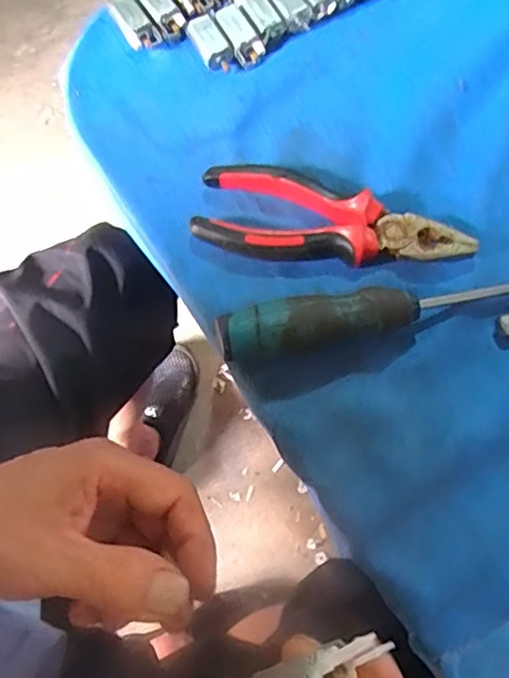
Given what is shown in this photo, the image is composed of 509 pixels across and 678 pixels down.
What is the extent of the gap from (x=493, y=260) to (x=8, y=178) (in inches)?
43.01

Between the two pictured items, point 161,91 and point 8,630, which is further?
point 161,91

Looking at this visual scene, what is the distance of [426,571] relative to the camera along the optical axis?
0.29 meters

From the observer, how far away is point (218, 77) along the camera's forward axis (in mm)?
383

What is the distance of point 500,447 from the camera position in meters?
0.31

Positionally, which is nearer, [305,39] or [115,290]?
[305,39]

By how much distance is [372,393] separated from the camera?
1.053 feet

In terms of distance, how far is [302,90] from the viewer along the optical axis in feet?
1.25

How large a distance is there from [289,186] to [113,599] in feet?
0.76

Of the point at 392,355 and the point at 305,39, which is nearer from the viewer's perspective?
the point at 392,355

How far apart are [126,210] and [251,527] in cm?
66.7

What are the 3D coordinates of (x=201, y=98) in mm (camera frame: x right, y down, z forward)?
(-34, -156, 377)

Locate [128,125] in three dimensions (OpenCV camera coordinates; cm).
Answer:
(-8.0, -13.6, 37.0)

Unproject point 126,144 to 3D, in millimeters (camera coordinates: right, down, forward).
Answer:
(-80, -122, 364)

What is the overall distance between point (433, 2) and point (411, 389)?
0.901 ft

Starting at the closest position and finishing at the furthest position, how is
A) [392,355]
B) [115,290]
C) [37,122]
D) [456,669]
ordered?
[456,669]
[392,355]
[115,290]
[37,122]

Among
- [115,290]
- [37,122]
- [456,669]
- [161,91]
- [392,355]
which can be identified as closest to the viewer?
[456,669]

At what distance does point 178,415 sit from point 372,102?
2.081 feet

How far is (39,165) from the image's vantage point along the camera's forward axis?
1.18 metres

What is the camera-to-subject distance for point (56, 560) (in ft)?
0.79

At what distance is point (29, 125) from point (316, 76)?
35.95 inches

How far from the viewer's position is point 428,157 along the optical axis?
1.194 ft

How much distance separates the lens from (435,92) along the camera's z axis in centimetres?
37.6
